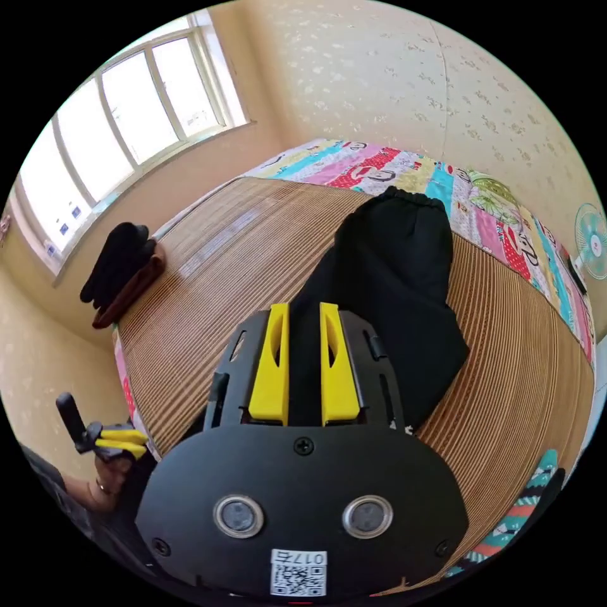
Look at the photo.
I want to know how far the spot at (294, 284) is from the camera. roughly 30.5 centimeters
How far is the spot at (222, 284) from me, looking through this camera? roughly 33.6 centimeters
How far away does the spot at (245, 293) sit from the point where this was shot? roughly 31.3 centimeters
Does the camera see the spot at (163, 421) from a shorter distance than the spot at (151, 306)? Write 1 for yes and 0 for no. 1
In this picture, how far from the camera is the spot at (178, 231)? roughly 51.5 centimeters
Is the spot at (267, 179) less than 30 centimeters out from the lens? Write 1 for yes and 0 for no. 0
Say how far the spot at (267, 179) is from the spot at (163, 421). roughly 80.2 centimeters
